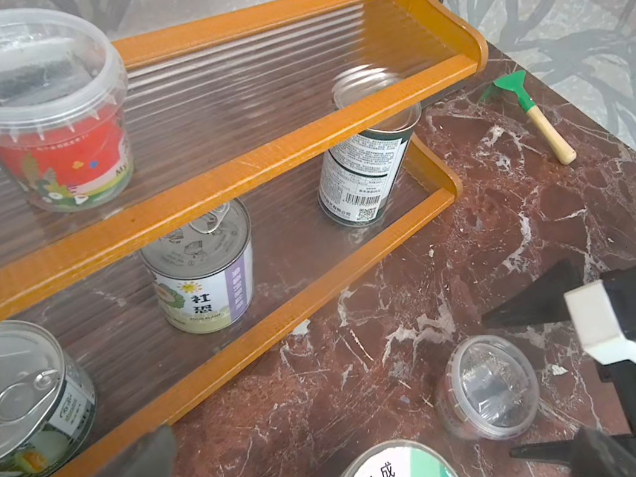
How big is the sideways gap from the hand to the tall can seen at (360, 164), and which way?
0.6 cm left
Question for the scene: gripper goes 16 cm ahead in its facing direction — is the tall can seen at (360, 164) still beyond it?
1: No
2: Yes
2: Yes
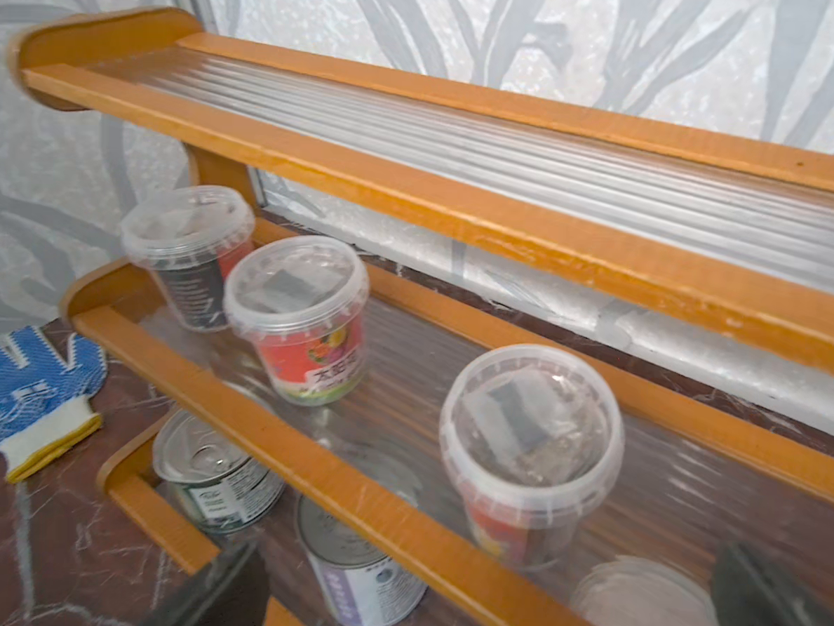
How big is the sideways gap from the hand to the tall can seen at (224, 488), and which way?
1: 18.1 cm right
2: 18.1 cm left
2: 18.1 cm left
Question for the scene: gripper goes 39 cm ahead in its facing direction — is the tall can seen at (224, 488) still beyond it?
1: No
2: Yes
1: No
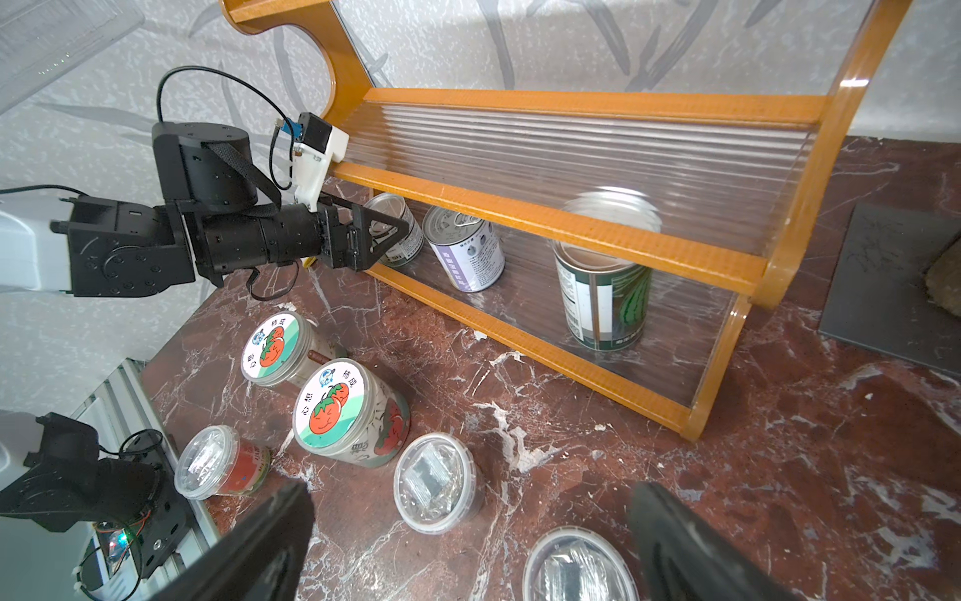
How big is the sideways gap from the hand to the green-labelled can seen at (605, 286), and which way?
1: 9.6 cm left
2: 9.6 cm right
2: 9.6 cm right
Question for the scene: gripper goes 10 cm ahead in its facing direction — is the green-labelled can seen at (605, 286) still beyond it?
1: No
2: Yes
2: Yes
